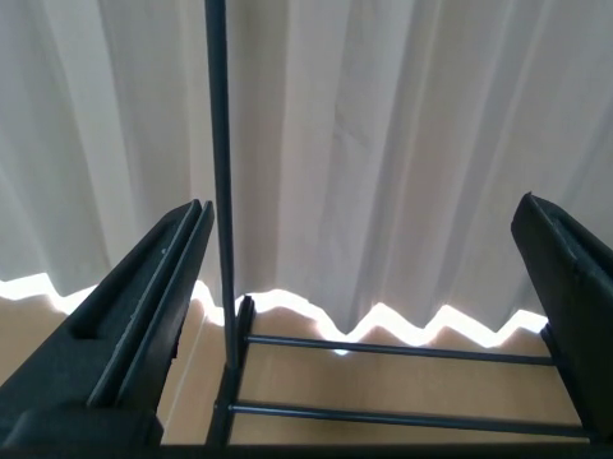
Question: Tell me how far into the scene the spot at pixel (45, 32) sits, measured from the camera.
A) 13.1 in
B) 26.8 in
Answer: B

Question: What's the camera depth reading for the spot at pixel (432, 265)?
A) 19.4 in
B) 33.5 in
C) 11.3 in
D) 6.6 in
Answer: B

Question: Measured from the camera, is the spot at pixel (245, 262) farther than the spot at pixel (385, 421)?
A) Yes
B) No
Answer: A

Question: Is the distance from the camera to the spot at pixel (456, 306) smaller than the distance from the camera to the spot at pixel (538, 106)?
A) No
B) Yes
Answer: A

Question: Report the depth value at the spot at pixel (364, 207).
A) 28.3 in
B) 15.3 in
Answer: A

